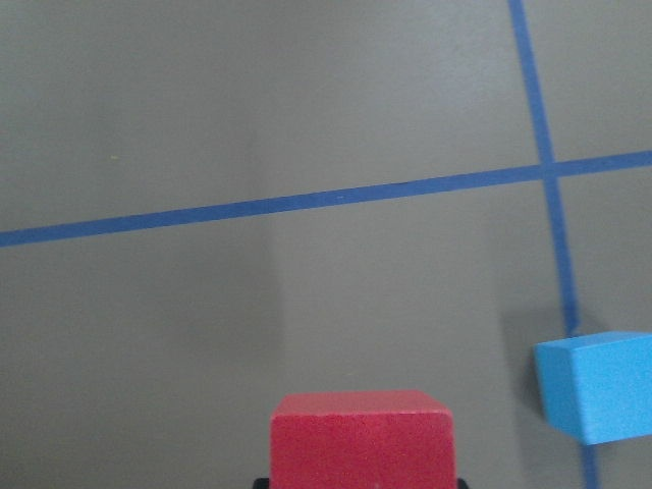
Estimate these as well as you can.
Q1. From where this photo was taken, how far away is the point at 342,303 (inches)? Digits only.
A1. 12.0

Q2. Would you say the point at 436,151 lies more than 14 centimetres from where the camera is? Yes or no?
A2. yes

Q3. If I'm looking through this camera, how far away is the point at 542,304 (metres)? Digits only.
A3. 0.302

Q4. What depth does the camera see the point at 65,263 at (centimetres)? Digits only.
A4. 31.0

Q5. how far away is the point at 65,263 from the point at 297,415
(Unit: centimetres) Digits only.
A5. 23.7

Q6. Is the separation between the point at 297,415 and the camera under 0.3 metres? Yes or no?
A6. yes

